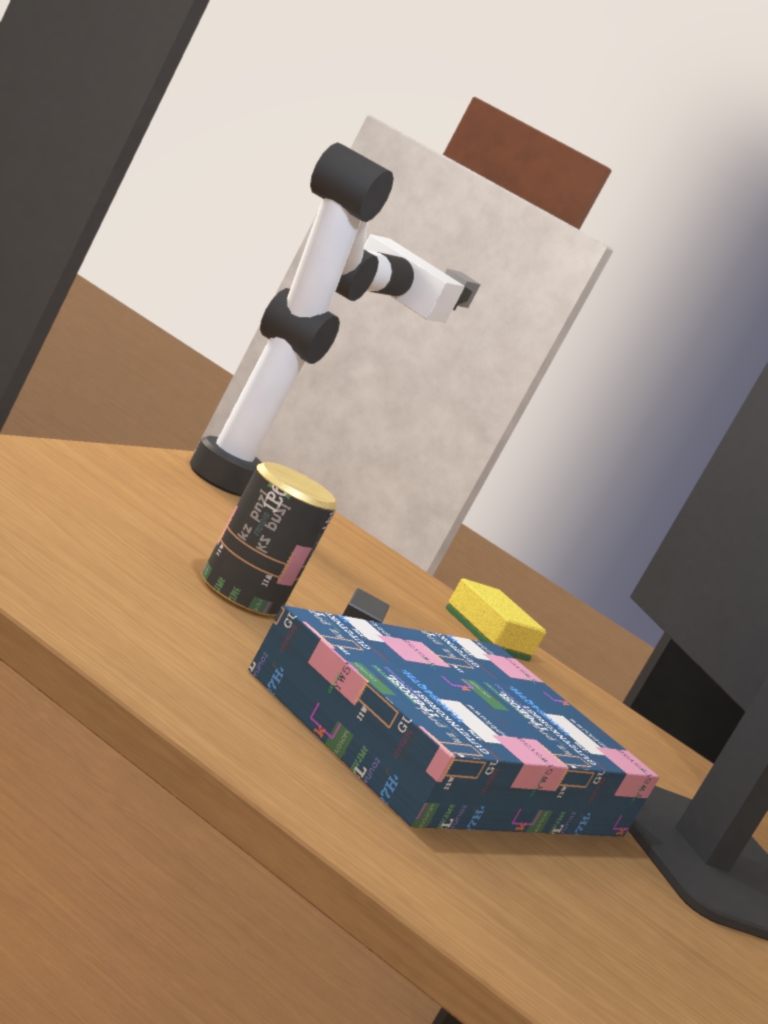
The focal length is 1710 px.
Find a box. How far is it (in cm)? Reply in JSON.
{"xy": [450, 728], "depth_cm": 119.2}
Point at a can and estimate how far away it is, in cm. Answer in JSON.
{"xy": [269, 539], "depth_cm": 137.9}
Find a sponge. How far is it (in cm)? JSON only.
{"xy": [495, 619], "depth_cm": 167.1}
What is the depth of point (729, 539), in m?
1.53
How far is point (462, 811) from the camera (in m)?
1.18
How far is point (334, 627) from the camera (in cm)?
127.4
